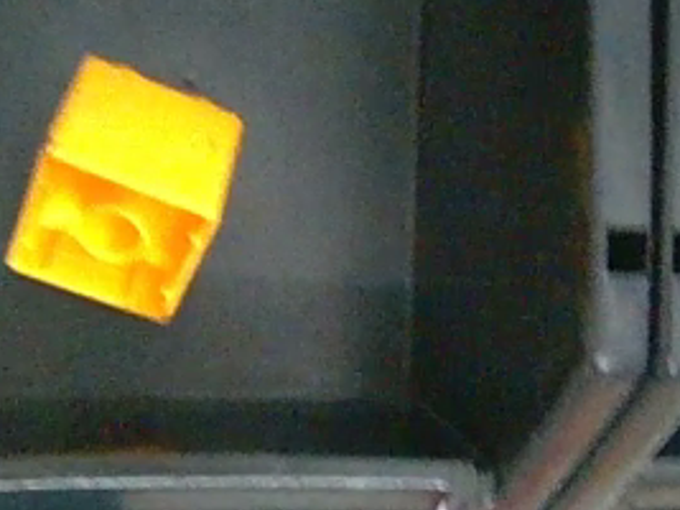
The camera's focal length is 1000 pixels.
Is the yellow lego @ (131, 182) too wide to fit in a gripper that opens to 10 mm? yes
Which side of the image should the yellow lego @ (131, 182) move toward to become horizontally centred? right
